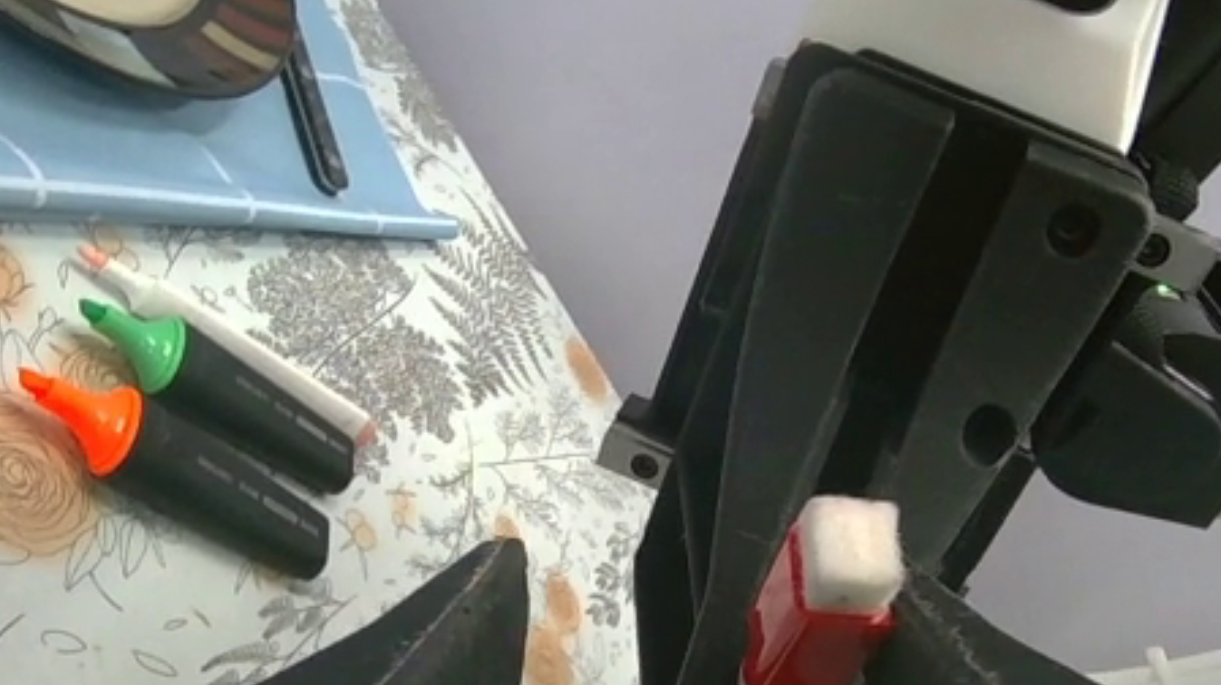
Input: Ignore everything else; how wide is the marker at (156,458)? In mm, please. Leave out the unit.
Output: 24
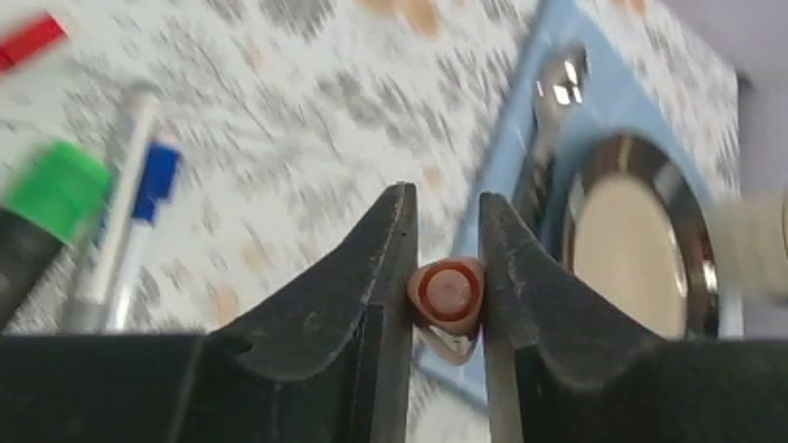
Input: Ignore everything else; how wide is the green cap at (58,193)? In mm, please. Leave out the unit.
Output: 27
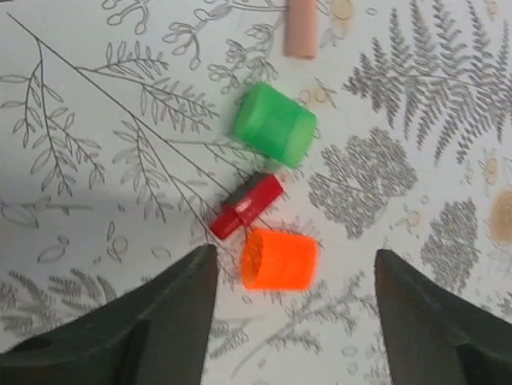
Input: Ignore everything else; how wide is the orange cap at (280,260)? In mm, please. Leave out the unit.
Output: 34
